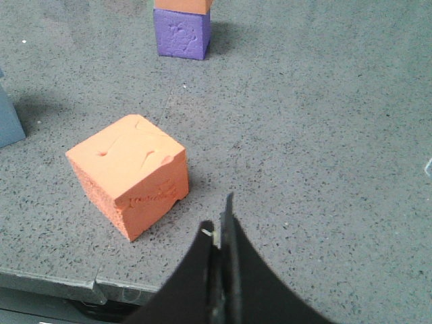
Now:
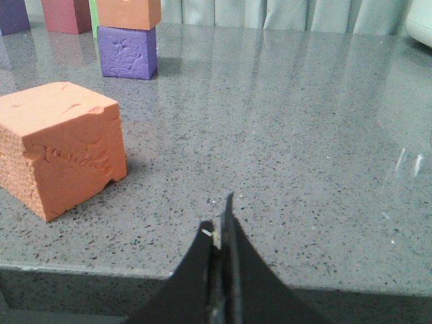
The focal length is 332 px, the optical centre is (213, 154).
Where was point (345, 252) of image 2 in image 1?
[371, 293]
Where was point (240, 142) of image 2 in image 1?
[289, 155]
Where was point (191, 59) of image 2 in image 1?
[244, 25]
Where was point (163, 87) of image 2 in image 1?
[217, 72]
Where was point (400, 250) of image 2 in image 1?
[420, 294]
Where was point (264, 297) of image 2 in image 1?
on the gripper
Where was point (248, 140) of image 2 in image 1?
[297, 152]
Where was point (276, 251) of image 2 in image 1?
[312, 287]
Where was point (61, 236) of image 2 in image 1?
[142, 257]
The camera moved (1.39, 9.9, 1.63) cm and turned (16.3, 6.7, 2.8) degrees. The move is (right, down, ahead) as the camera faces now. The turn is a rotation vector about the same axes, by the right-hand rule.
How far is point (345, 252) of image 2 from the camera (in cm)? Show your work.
Same point in image 1: (371, 293)
Lens distortion: small
Corrected for the turn = (371, 293) rotated by (-16.3, -6.7, -2.8) degrees = (358, 402)
Shift in y = 402 - 252 = 150 px
Pixels from centre = 402 - 154 = 248 px
Depth = (focal length * move down - pixels from centre * move ahead) / shift = (332 * 9.9 - 248 * 1.63) / 150 = (3286.8 - 404.24) / 150 = 2882.56 / 150 = 19.2 cm
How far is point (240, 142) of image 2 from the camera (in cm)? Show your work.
Same point in image 1: (289, 155)
Lens distortion: small
Corrected for the turn = (289, 155) rotated by (-16.3, -6.7, -2.8) degrees = (253, 248)
Shift in y = 248 - 142 = 106 px
Pixels from centre = 248 - 154 = 94 px
Depth = (focal length * move down - pixels from centre * move ahead) / shift = (332 * 9.9 - 94 * 1.63) / 106 = (3286.8 - 153.22) / 106 = 3133.58 / 106 = 29.6 cm
